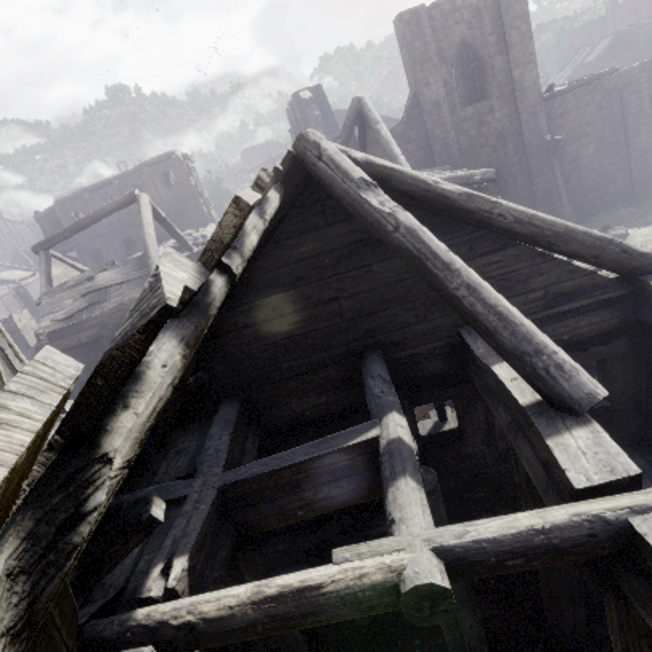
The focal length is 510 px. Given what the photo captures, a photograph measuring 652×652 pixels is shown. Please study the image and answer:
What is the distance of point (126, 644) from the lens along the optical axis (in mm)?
3849

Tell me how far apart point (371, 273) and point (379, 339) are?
1.03 m

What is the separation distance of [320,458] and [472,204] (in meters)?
4.06

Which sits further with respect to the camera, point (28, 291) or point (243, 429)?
point (28, 291)

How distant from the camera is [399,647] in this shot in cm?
855

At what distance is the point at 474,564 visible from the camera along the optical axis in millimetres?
3760

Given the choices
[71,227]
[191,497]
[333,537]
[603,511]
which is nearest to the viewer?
[603,511]

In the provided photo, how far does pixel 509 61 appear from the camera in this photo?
89.4 ft

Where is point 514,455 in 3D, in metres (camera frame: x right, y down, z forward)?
(2.36, 1.65, 6.43)

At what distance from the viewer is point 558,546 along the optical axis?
368cm

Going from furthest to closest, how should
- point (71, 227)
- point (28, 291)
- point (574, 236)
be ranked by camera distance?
point (28, 291) → point (71, 227) → point (574, 236)

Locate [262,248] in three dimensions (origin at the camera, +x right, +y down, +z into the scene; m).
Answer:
(-0.93, -1.08, 7.51)

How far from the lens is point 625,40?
5525 cm

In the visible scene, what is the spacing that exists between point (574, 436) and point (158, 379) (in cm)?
395

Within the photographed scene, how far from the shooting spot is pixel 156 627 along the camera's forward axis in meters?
3.85

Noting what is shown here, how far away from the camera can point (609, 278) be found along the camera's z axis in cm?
772

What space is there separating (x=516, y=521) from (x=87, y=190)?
37.2 meters

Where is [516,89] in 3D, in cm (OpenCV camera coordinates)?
(936, -1154, 2751)

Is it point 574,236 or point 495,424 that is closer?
point 574,236

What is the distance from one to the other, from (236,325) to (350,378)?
1961mm

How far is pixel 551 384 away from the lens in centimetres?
503

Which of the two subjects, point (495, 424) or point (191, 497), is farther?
point (495, 424)

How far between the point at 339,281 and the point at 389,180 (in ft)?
5.06
